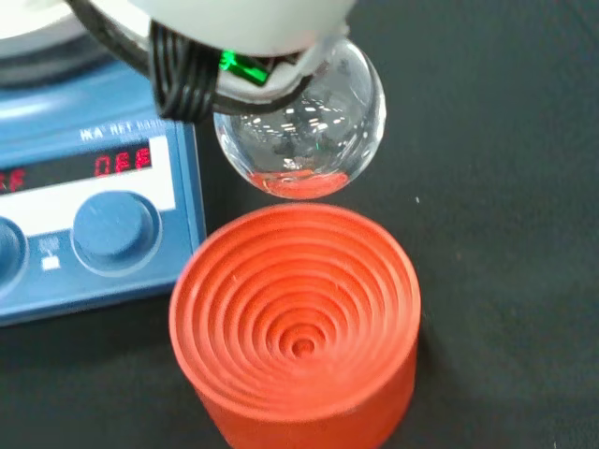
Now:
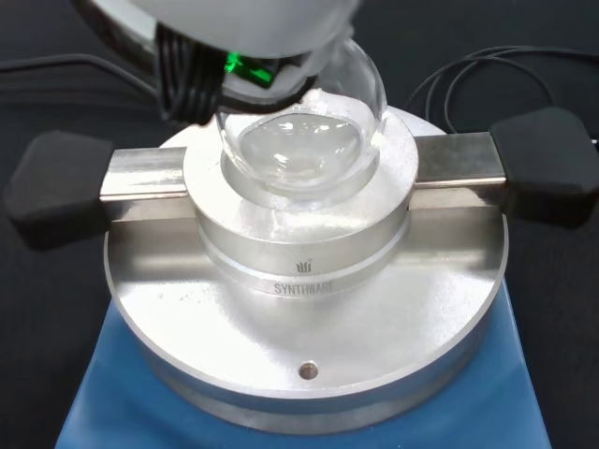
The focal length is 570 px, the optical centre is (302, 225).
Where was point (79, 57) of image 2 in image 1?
out of view
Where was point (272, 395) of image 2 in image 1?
out of view
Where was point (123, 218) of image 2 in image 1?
out of view
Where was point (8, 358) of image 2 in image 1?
out of view
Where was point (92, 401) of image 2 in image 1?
out of view
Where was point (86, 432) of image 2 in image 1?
out of view
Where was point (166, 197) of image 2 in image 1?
out of view
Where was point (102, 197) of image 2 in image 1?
out of view
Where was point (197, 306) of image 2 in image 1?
out of view
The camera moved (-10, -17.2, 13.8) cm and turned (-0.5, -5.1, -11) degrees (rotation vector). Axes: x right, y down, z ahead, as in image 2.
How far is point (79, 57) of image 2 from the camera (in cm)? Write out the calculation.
Match in image 1: out of view, so can't triangulate
Depth by eye ~ 44.3 cm
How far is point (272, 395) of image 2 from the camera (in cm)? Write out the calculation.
Match in image 1: out of view, so can't triangulate
Depth by eye ~ 16.4 cm
